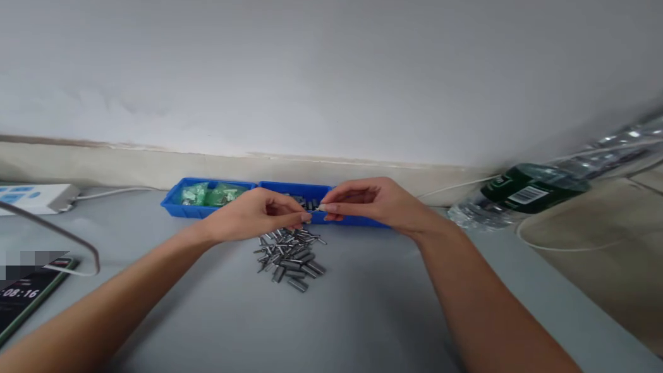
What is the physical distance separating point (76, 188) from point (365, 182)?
0.530 metres

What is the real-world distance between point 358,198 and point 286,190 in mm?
158

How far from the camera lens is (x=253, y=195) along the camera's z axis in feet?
0.708

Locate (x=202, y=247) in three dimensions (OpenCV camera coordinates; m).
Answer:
(-0.130, 0.083, 0.176)

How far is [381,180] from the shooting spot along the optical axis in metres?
0.265

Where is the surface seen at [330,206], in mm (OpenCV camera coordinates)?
(-2, 34, 255)

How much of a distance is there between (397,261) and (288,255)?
0.175 metres

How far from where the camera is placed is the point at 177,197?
303 millimetres

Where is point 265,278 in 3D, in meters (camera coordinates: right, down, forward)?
(-0.092, 0.172, 0.261)

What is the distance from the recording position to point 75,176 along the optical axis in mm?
286

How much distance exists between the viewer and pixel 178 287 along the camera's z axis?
0.708ft

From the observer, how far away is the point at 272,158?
1.118ft

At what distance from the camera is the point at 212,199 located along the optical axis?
1.028 feet

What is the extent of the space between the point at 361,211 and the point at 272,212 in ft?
0.388

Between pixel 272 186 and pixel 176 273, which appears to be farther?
pixel 272 186

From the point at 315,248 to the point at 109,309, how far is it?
0.858ft

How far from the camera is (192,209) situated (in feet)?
0.965

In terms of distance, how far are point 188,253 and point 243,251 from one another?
0.129 metres

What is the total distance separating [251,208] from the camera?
205 mm
